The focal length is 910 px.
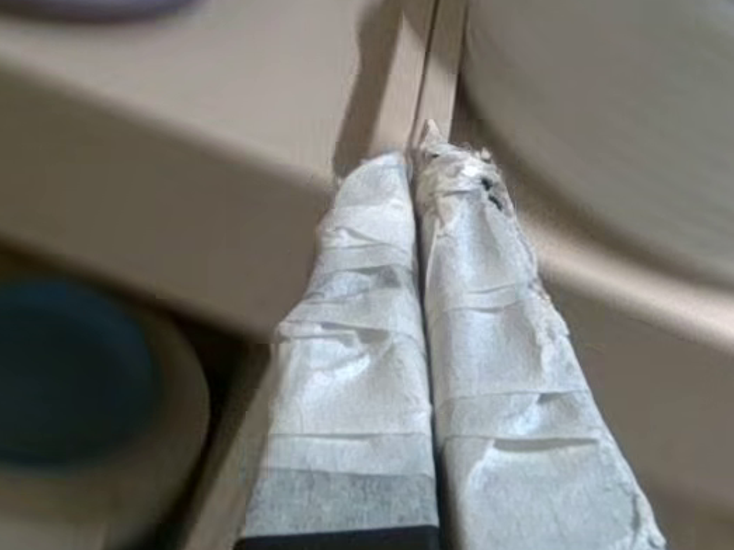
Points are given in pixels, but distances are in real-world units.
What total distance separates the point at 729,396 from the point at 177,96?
0.898 ft

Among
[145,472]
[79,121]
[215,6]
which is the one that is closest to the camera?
[79,121]

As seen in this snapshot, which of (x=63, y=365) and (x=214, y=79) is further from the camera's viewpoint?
(x=63, y=365)

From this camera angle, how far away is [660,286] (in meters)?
0.396

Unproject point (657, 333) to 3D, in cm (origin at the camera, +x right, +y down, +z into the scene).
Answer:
(12.4, 2.4, 39.1)

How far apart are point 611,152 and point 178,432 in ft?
1.520

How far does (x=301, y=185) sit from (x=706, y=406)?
20.7 cm

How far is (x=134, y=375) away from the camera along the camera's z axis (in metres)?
0.755

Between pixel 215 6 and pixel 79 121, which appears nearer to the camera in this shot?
pixel 79 121

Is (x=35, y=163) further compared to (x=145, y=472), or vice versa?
(x=145, y=472)

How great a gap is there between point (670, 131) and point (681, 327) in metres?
0.084

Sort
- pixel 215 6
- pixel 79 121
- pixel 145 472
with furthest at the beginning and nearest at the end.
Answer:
pixel 145 472 → pixel 215 6 → pixel 79 121

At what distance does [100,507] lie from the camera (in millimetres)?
677

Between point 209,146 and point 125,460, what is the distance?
406mm

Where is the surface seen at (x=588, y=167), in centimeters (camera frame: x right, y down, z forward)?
(9.6, -4.7, 39.4)

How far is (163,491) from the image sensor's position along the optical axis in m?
0.701

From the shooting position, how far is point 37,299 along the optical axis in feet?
2.537

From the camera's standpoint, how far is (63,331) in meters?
0.773

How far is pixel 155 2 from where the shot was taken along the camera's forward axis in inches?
15.69

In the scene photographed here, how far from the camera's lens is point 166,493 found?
2.307ft

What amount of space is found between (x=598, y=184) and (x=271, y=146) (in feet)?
0.470

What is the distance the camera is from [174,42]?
0.399 meters

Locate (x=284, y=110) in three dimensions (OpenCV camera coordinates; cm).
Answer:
(-3.6, -7.2, 39.3)
